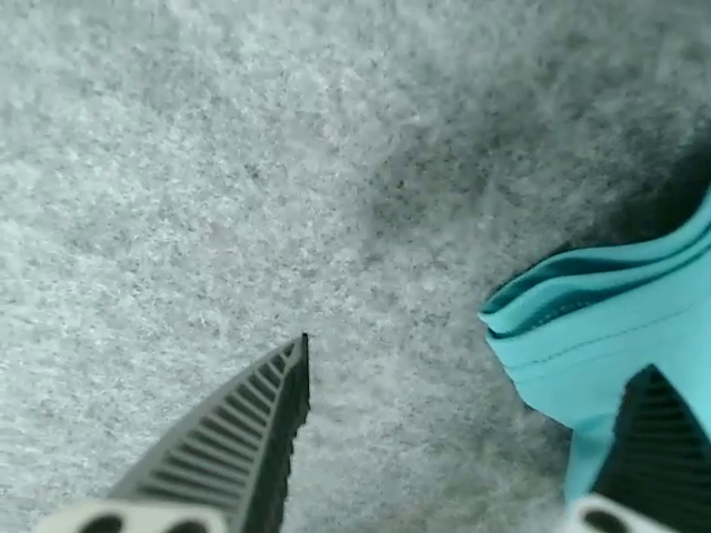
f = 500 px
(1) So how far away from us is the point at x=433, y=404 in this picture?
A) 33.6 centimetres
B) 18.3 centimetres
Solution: B
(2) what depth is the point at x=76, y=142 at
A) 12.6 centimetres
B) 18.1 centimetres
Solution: A
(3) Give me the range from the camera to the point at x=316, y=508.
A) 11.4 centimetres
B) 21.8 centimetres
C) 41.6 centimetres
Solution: B
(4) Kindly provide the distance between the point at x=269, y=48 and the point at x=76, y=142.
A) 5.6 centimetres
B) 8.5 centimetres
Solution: A
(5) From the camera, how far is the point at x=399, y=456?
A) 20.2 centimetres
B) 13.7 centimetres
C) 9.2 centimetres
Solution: A
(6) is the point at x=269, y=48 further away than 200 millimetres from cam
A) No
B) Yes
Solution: A
